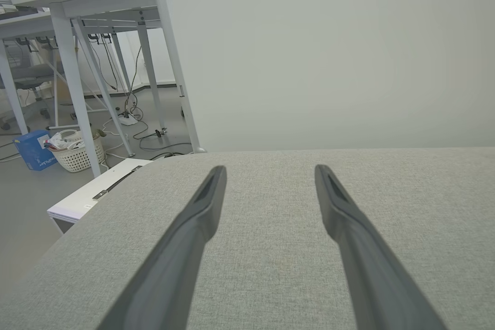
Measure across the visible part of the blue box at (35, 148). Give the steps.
Actual span: about 22.6 cm
Edge pixels: (29, 133), (44, 168)
Span in pixels = sqrt((44 - 29)^2 + (168 - 133)^2) = 38 px
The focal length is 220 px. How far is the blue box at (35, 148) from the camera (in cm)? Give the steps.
Depth = focal length * actual span / span in pixels = 220 * 22.6 / 38 = 130.8 cm
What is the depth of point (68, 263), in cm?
26.9
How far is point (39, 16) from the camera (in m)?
0.832
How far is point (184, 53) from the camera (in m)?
0.627
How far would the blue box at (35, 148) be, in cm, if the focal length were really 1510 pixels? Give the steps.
Depth = focal length * actual span / span in pixels = 1510 * 22.6 / 38 = 898.1 cm
